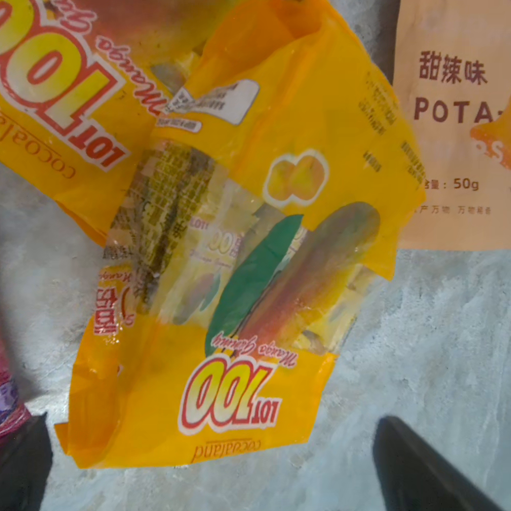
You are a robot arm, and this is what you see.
the snack packet at column 276, row 195 lateral side relative to the gripper: right
lateral move to align with the yellow-orange packet at column 474, row 66: 15.8 centimetres right
the snack packet at column 276, row 195 vertical displacement from fingertip boresight, wrist camera: 5.3 centimetres up
